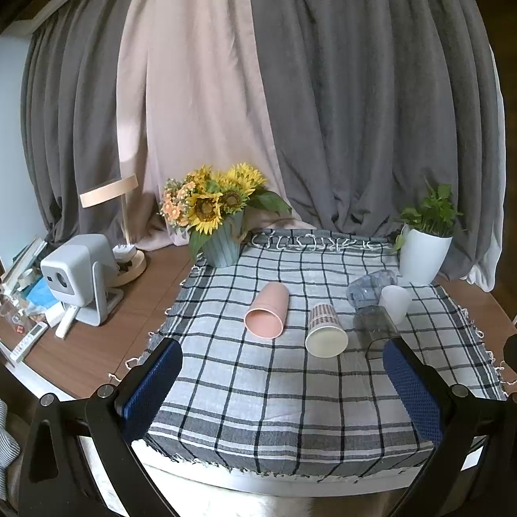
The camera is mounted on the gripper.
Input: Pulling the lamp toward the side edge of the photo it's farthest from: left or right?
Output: Right.
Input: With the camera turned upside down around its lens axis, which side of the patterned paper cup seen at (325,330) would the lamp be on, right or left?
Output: Right.
